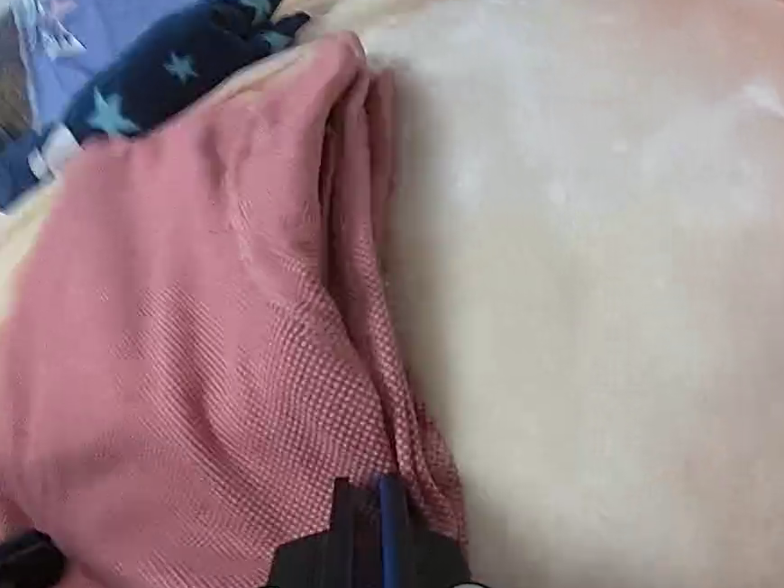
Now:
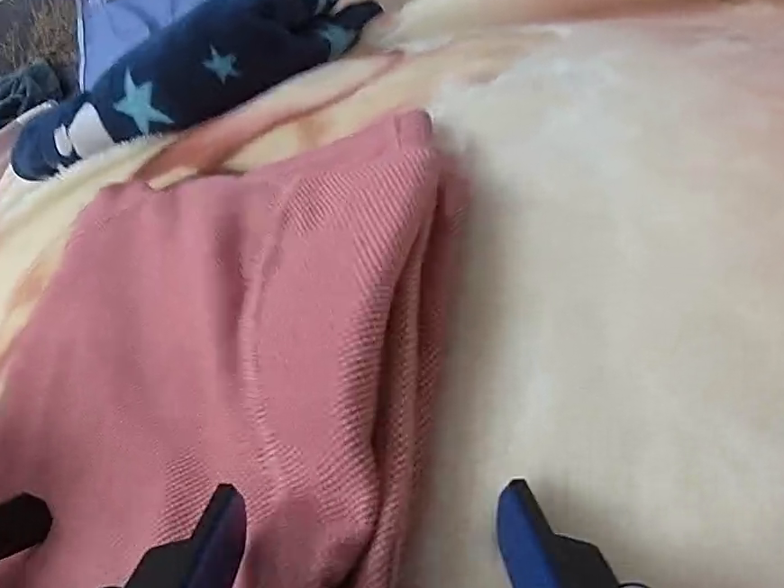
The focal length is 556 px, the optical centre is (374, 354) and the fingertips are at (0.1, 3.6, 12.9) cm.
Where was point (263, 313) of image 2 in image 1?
[242, 182]
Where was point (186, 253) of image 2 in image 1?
[172, 168]
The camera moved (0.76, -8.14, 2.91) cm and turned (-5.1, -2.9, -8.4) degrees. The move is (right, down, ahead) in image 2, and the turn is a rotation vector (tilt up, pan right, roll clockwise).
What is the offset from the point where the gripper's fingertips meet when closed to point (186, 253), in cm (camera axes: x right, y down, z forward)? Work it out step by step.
Match in image 1: (172, 168)
Lens distortion: too large to triangulate
Depth by eye ≈ 20.4 cm
Right of the camera ≈ -7.3 cm
Down from the camera ≈ -3.9 cm
Offset = (right, down, depth) − fingertips = (-7.3, -3.9, 20.4) − (0.1, 3.6, 12.9) = (-7.4, -7.5, 7.5) cm
If I closed now, would that point be between the fingertips? no
